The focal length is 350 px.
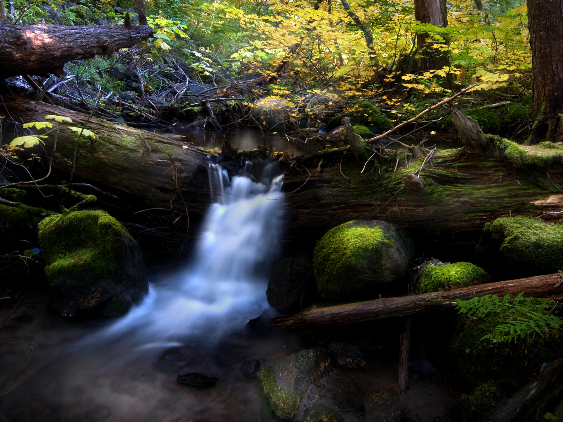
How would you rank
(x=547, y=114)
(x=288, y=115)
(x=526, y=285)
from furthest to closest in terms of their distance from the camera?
1. (x=288, y=115)
2. (x=547, y=114)
3. (x=526, y=285)

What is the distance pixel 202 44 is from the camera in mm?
15008

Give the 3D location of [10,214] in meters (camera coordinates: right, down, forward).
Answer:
(-3.38, 0.04, 4.09)

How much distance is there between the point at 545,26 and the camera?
4.81 metres

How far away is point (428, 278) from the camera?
3.11 metres

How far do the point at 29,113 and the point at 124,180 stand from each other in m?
2.12

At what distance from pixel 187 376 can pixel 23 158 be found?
429cm

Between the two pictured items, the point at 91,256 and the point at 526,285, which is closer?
the point at 526,285

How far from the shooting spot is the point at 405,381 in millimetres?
2833

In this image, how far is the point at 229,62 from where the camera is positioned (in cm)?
1419

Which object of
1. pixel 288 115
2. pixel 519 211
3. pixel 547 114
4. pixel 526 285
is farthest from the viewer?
pixel 288 115

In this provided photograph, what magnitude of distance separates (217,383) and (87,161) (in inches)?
147

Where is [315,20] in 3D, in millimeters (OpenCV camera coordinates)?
(784, -4517, 8316)

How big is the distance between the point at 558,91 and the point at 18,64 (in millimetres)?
7485

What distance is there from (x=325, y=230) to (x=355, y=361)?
1.63 m

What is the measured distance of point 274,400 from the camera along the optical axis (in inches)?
111

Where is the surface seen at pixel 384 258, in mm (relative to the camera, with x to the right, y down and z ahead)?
(952, 449, 3329)

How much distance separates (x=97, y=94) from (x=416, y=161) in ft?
28.0

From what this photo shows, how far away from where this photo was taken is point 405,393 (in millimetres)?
2775

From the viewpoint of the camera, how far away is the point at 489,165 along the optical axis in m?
3.81

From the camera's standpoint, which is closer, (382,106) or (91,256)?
(91,256)

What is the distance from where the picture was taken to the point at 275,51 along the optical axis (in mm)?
10352

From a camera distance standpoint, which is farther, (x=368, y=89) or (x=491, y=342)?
(x=368, y=89)
